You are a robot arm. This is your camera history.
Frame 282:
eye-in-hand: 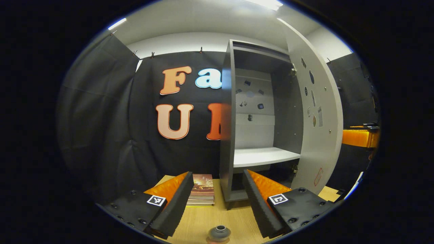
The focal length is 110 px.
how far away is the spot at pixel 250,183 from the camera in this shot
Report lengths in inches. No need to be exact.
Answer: approx. 4 inches
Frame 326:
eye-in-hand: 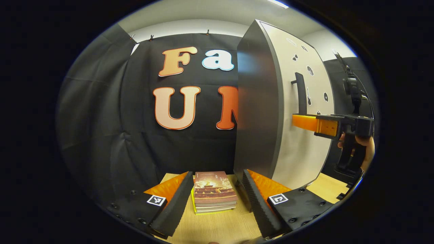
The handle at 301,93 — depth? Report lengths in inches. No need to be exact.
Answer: approx. 8 inches
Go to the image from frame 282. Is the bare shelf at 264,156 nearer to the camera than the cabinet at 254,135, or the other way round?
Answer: the bare shelf
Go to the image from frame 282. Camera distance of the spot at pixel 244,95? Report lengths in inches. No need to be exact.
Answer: approx. 27 inches
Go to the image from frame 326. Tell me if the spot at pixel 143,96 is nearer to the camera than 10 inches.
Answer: no
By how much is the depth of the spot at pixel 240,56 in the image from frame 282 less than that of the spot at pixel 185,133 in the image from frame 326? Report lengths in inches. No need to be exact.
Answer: 8 inches
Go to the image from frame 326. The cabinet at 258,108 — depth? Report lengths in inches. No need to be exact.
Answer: approx. 14 inches
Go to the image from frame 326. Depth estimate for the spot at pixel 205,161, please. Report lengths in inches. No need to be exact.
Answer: approx. 27 inches
